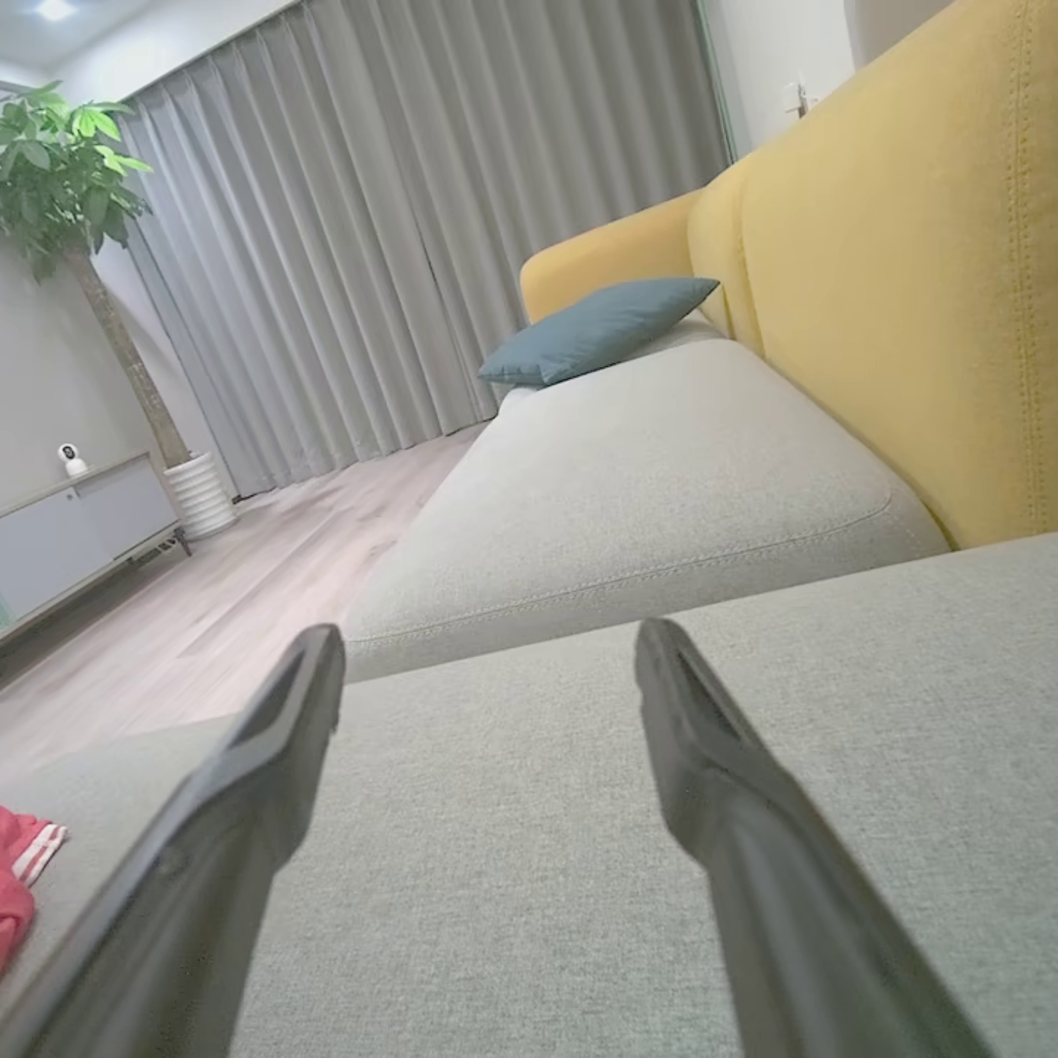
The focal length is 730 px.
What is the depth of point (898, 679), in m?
0.30
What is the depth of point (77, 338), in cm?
337.6
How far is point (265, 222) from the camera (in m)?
3.65
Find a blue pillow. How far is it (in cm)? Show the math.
Position in the image: (579, 340)
Edge pixels: (497, 383), (703, 277)
Span in the image = sqrt((703 - 497)^2 + (383 - 277)^2) = 232 px
True span ≈ 53.0 cm
Depth = focal length * true span / span in the image = 730 * 53.0 / 232 = 166.8 cm
